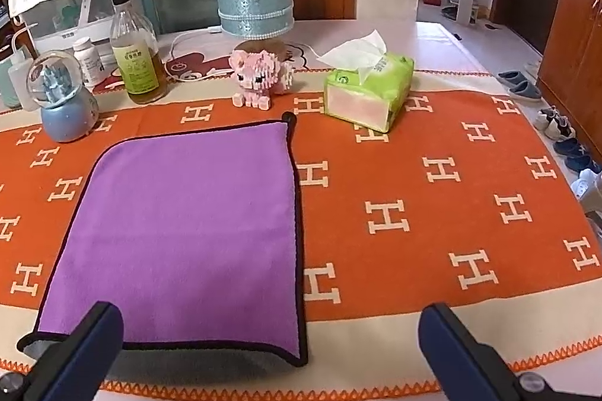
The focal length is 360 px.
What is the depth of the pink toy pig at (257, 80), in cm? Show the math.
Real size ≈ 8.5 cm
Edge pixels: (236, 79), (292, 82)
Size in pixels = √((292 − 236)² + (82 − 79)²) = 56 px
Distance from the camera = focal length × real size / size in pixels = 360 × 8.5 / 56 = 54.6 cm
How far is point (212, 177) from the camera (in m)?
0.445
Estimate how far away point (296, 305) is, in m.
0.329
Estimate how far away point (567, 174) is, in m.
1.335
